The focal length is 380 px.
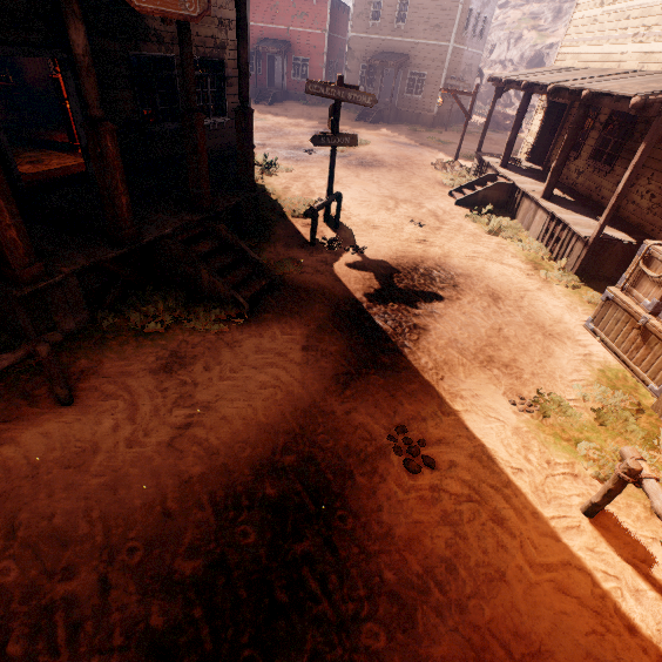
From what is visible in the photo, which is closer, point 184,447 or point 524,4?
point 184,447

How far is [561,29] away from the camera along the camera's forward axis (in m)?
44.3

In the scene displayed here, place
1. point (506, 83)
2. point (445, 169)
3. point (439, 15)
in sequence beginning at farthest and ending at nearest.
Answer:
point (439, 15), point (445, 169), point (506, 83)

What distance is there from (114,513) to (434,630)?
3124 millimetres

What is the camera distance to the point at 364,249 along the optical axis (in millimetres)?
9424

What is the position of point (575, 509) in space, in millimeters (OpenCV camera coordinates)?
(2740, 2013, 4169)

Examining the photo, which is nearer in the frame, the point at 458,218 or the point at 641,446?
the point at 641,446

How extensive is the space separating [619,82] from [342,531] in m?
11.5

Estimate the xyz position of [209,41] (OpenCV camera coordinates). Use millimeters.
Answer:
(-3209, -7606, 10134)

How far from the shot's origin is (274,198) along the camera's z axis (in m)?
11.8

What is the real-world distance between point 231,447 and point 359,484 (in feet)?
5.04

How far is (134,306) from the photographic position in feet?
20.7

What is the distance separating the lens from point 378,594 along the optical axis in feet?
10.7

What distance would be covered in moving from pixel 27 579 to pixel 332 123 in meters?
9.61

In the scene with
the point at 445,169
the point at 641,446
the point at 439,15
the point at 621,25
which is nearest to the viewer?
the point at 641,446

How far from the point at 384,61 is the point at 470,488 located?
107 ft

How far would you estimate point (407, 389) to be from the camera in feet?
18.0

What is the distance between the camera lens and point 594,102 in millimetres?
9072

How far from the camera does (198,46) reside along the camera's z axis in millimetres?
9848

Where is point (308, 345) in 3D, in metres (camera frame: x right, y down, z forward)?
(-0.37, 0.25, 6.07)

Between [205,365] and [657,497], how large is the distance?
17.4 feet

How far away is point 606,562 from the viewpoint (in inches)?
147

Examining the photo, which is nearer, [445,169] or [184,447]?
[184,447]
